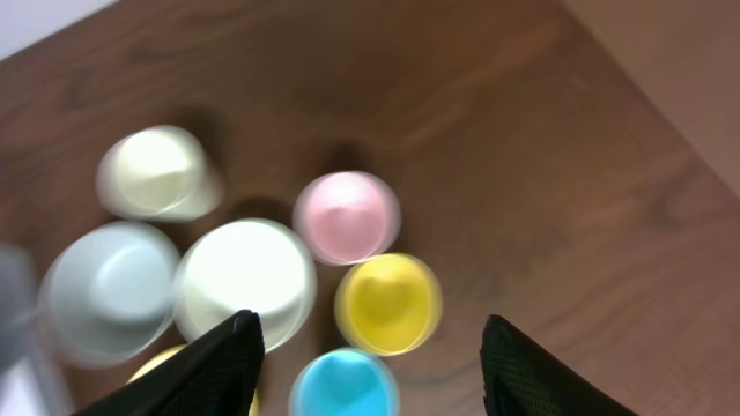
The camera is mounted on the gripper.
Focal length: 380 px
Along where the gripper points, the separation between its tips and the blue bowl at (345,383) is 18.3 centimeters.
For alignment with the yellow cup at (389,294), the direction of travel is right.
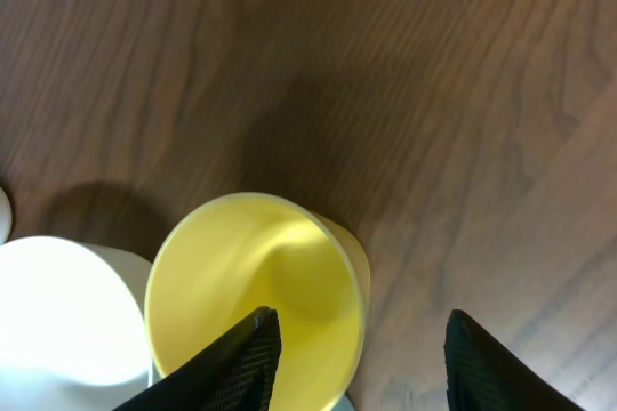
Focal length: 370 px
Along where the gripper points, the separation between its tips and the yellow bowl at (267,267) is 8.3 centimeters.
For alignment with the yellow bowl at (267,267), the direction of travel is left.
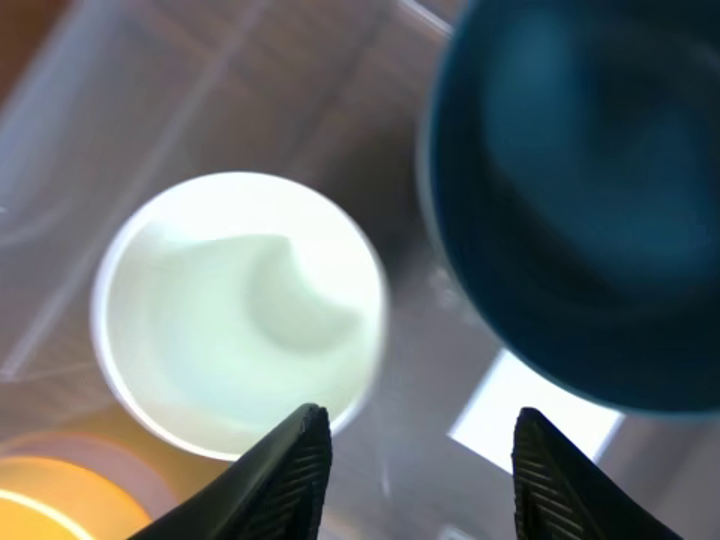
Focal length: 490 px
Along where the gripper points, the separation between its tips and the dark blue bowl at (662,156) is 14.5 centimeters.
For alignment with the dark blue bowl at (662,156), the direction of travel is right.
